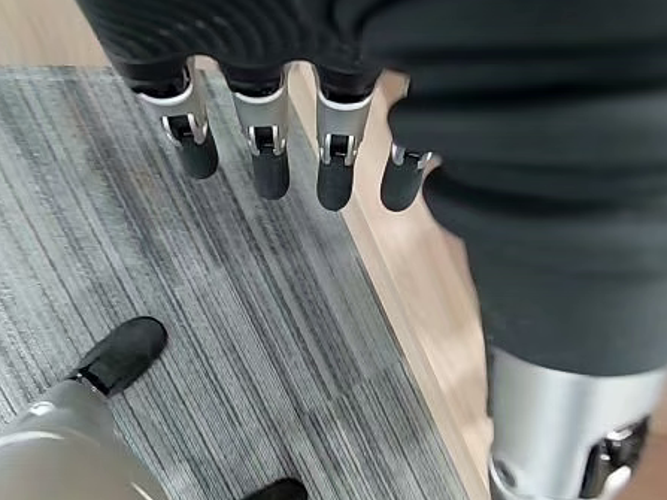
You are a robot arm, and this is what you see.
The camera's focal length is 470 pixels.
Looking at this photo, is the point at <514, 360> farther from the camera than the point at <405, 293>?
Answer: No.
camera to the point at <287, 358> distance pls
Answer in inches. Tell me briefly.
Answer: 25.5 inches, roughly.
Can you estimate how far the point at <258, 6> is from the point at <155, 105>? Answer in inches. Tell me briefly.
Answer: I get 2.6 inches.
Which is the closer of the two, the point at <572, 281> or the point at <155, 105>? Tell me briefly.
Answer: Going with the point at <572, 281>.
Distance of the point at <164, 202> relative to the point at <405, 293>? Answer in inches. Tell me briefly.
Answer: Straight line: 14.0 inches.
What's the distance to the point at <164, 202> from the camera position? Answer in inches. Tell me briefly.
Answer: 24.2 inches.
